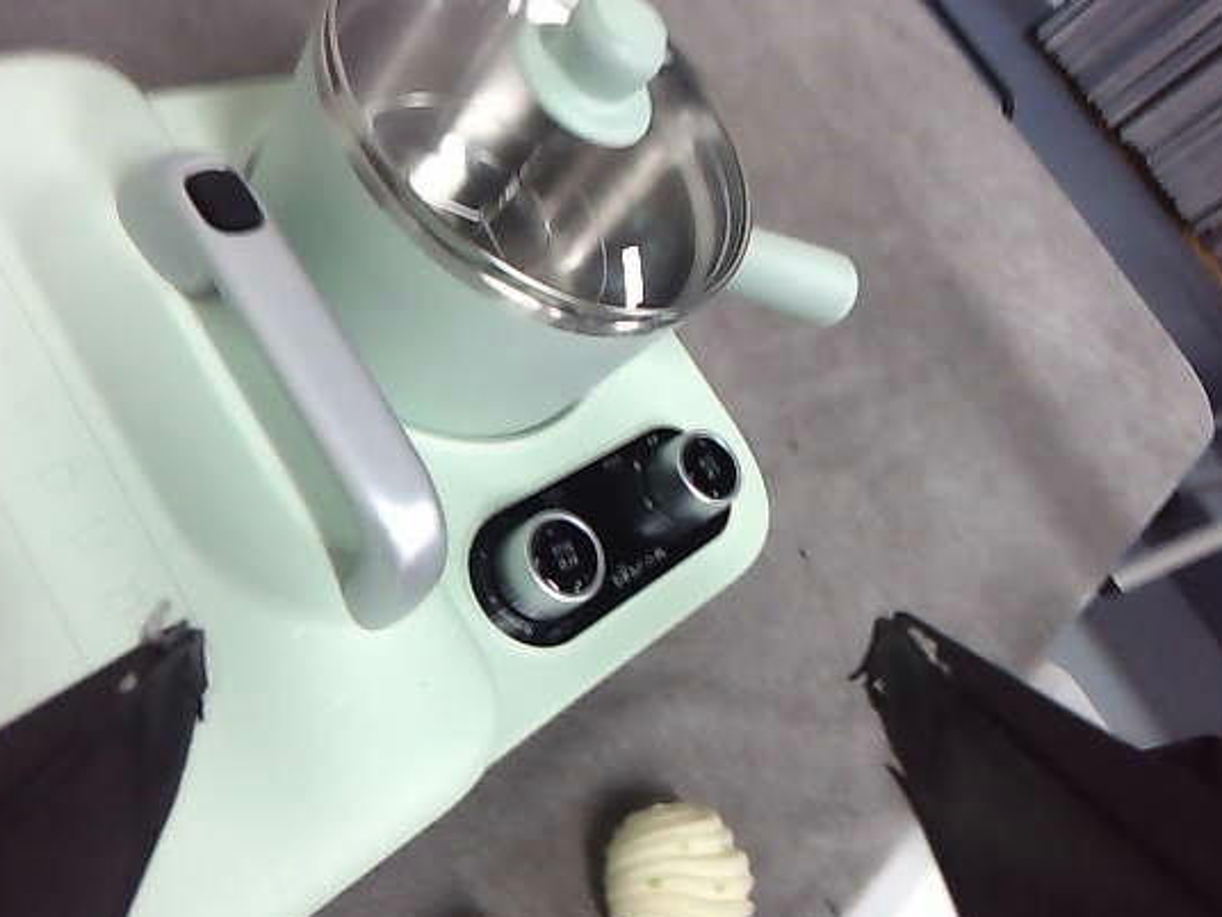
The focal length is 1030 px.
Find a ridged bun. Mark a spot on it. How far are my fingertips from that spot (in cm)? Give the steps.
Where the fingertips would meet: at (549, 651), depth ≈ 12.3 cm
Ridged bun: at (682, 872), depth ≈ 36.5 cm
Forward = object depth - fingertip depth = 36.5 - 12.3 = 24.2 cm
Right of the fingertips ≈ 4.9 cm
Down from the fingertips ≈ 13.6 cm
Straight-line distance = √(forward² + right² + down²) = √(24.2² + 4.9² + 13.6²) = 28.2 cm
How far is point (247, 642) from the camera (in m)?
0.264
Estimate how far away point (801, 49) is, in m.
0.752
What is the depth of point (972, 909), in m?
0.100
